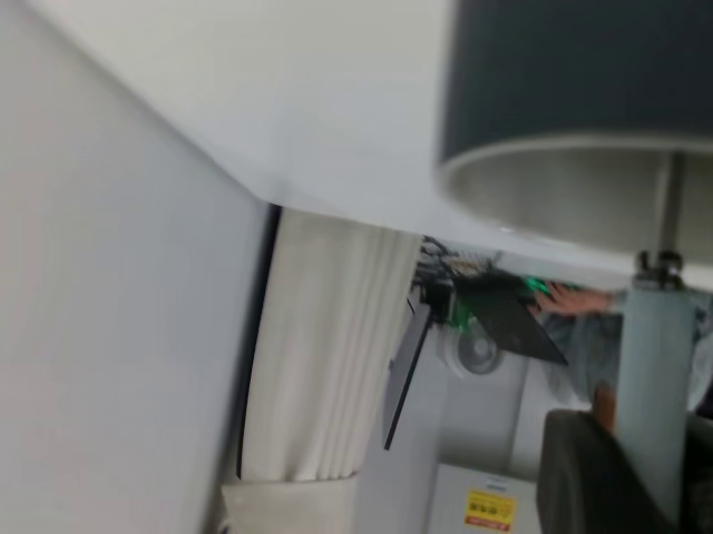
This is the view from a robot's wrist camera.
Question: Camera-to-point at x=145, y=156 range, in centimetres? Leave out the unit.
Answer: 44.6

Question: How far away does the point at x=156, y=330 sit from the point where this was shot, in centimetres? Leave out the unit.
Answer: 53.0

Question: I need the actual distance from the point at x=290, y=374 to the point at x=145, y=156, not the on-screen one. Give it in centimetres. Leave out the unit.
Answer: 40.3

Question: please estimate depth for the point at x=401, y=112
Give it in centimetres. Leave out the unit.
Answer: 34.0

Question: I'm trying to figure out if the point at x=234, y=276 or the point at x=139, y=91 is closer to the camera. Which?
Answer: point at x=139, y=91

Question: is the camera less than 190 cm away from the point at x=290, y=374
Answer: yes

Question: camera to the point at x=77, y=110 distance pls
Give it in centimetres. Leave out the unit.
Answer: 36.2

